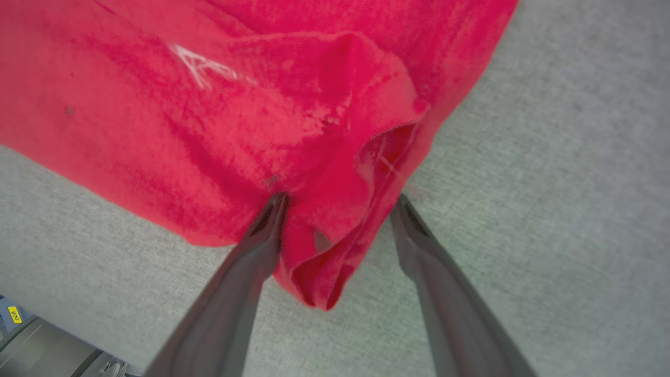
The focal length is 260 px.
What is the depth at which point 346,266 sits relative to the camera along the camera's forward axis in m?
0.10

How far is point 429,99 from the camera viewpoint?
80 millimetres

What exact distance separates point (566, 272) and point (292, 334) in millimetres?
118

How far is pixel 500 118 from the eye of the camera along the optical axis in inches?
3.27

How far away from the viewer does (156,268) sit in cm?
11.2

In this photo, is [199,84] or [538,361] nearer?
[199,84]

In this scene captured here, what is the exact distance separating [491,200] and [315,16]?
0.09m

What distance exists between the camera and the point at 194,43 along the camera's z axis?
78 mm

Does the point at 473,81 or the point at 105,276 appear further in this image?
the point at 105,276

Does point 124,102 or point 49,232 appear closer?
point 124,102

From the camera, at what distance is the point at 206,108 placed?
87 millimetres

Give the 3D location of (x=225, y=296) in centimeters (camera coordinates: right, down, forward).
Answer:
(-2.7, 2.8, 6.4)

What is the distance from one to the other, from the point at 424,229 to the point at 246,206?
6.4 centimetres

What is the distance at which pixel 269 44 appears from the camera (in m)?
0.08

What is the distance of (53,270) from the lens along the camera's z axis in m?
0.12

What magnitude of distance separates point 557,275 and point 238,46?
0.14 m

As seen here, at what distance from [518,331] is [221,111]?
151mm

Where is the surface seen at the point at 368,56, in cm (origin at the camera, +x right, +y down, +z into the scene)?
(1.0, -3.7, 7.3)

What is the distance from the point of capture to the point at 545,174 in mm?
88

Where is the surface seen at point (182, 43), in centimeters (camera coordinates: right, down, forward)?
(-4.7, -4.4, 7.9)

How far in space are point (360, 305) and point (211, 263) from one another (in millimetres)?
66
